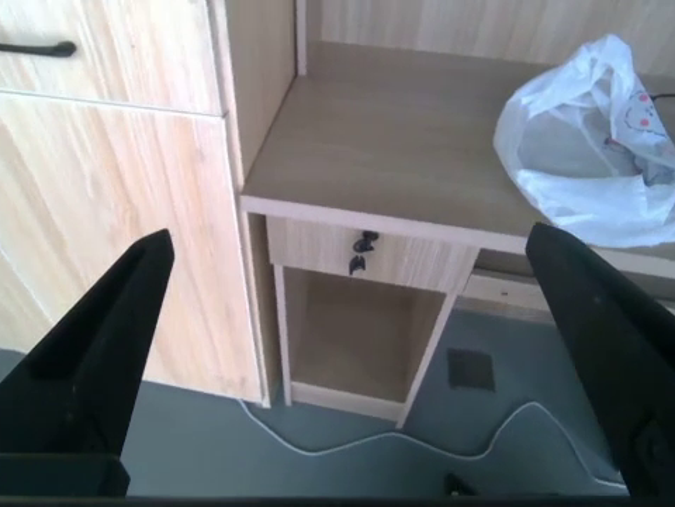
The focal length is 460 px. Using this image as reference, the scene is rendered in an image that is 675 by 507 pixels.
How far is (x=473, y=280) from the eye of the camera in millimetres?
667

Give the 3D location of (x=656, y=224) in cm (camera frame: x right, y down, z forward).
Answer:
(37.5, -3.4, 57.5)

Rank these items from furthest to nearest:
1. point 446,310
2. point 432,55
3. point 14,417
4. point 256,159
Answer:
1. point 432,55
2. point 446,310
3. point 256,159
4. point 14,417

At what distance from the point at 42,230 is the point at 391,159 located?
55.2 centimetres

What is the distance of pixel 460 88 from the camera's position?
796 millimetres

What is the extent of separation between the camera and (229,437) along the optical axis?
1.03 meters

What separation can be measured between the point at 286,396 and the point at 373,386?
202 millimetres

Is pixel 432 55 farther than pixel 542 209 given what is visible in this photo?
Yes

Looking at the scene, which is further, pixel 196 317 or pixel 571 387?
pixel 571 387

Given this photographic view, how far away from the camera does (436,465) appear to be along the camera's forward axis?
104.0cm

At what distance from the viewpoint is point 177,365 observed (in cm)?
95.6

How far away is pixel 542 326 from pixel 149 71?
1148 mm

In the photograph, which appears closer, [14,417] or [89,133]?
[14,417]

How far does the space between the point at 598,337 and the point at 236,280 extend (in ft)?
2.16

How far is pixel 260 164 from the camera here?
64.0 centimetres

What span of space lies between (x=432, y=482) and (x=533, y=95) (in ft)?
2.63

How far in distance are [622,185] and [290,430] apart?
0.83m

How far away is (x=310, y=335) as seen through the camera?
108.6cm

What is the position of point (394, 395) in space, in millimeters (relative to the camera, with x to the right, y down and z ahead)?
(123, 311, 1019)

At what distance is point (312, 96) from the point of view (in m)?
0.76

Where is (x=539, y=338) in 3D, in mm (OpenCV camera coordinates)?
(525, 224, 1245)

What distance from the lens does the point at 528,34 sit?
830mm

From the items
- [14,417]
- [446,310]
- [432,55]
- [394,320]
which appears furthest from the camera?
[394,320]
